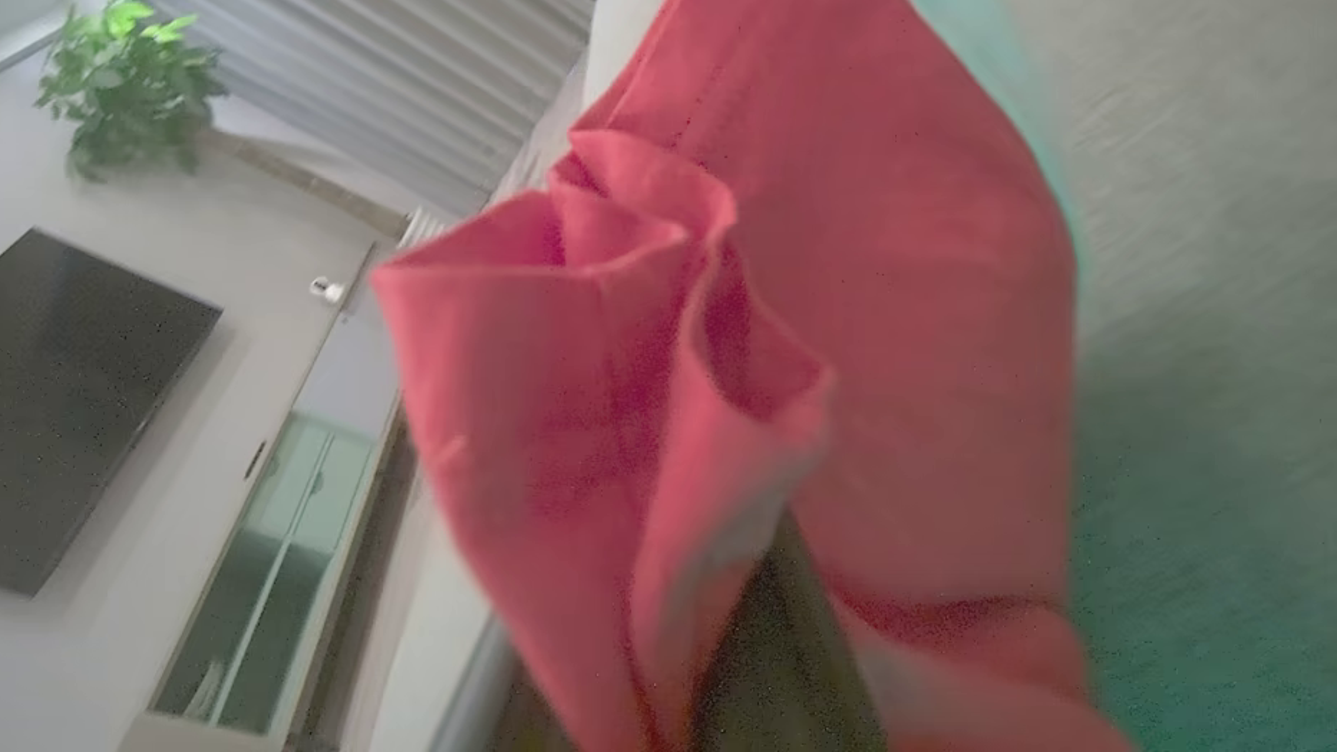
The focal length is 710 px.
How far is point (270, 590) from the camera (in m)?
2.074
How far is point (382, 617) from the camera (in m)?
2.099
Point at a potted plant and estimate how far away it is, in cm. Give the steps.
Position in the image: (132, 82)
Endpoints: (91, 179), (158, 24)
Size in pixels = sqrt((158 - 91)**2 + (179 - 24)**2) = 169 px
Real size ~ 73.7 cm
Depth = focal length * real size / size in pixels = 710 * 73.7 / 169 = 309.6 cm
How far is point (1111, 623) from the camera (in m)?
0.134
